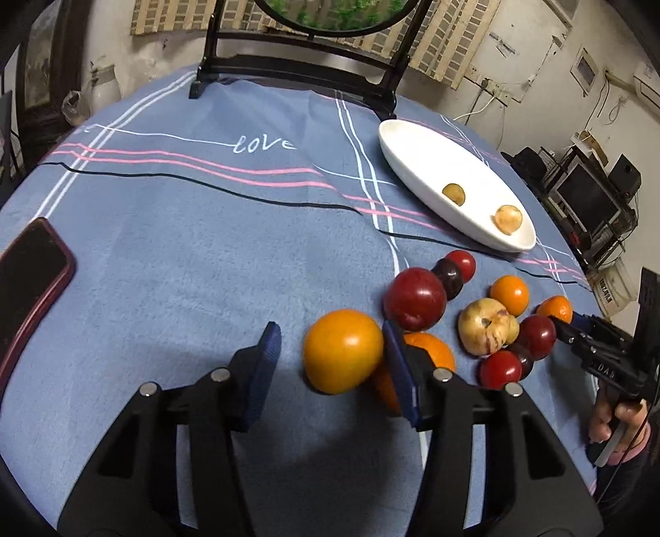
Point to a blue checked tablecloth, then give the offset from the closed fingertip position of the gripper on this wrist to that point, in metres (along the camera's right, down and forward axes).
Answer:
[206, 247], offset (-0.077, -0.044, 0.015)

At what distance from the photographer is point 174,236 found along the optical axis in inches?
5.58

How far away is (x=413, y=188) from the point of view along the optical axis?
0.228 meters

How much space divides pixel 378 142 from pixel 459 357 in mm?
286

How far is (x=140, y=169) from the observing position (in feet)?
0.534

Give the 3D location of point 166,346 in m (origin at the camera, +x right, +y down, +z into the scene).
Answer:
(-0.082, 0.043, 0.103)

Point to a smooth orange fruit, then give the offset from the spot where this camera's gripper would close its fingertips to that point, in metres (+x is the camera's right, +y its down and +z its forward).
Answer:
(343,357), offset (0.006, 0.005, -0.030)

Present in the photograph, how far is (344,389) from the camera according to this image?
4.22 inches

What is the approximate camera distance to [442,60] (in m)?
0.717

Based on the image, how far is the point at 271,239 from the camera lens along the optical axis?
165mm

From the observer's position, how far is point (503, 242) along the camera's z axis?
202 millimetres

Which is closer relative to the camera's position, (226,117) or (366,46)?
(226,117)

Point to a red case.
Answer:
(29, 281)

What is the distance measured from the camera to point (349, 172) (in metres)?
0.248

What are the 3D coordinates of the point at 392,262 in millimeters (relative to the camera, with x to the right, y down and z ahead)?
(44, 0, 178)

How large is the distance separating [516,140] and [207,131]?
1.592 metres

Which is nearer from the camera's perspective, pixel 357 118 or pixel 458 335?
pixel 458 335

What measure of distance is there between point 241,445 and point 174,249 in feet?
0.386

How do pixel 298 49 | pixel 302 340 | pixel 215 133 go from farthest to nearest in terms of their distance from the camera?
pixel 298 49
pixel 215 133
pixel 302 340

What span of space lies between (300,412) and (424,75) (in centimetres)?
127.0
